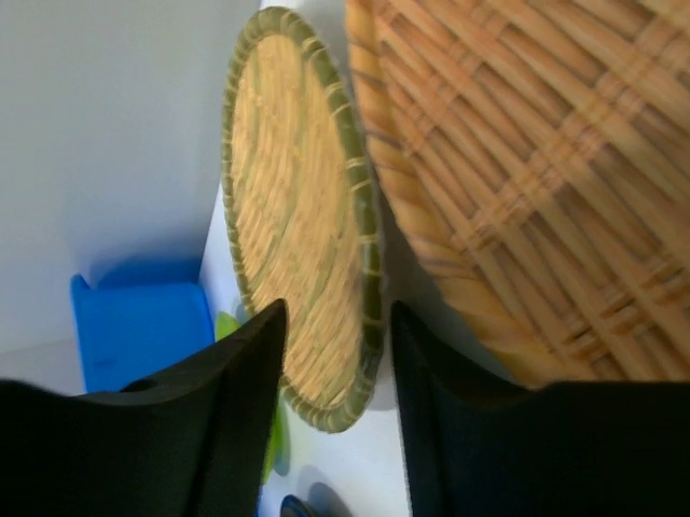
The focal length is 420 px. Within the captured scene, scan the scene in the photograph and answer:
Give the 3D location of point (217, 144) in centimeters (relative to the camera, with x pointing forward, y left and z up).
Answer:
(37.7, 12.3, 9.9)

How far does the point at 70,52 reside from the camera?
0.25 metres

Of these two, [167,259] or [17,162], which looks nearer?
[17,162]

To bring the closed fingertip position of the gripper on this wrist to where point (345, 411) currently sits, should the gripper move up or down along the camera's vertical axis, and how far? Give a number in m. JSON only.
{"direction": "down", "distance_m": 0.036}

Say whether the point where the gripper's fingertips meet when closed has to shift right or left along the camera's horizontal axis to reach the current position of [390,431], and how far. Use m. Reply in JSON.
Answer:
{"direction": "right", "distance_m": 0.020}

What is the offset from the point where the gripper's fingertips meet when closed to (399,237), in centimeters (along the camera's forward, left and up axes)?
(-1.0, -2.1, 2.5)

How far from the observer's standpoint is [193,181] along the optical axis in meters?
0.42

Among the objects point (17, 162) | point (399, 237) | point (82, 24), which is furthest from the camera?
point (17, 162)

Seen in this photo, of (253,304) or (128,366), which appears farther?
(128,366)

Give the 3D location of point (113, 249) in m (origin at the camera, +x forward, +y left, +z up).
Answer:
(0.501, 0.288, 0.007)

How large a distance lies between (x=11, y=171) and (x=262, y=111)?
253 mm

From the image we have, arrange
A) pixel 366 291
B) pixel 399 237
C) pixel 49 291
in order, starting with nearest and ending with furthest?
1. pixel 366 291
2. pixel 399 237
3. pixel 49 291

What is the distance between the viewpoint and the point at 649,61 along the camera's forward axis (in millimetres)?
64

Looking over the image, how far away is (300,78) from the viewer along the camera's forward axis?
156 millimetres

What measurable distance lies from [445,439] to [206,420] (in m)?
0.04

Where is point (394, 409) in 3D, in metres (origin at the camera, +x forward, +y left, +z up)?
(0.163, -0.015, -0.060)

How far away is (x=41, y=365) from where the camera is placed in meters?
0.75

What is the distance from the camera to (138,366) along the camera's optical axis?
0.48 metres

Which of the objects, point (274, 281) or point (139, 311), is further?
point (139, 311)

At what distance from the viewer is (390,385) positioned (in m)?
0.16

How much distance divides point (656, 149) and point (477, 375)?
49 mm

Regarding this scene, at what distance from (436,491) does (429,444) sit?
1.2 centimetres

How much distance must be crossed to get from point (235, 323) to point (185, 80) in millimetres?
187

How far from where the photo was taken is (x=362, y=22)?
108 millimetres

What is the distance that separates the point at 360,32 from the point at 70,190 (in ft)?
1.19

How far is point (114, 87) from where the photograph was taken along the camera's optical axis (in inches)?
11.12

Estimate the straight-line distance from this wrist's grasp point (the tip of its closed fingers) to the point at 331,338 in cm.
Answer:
3.2
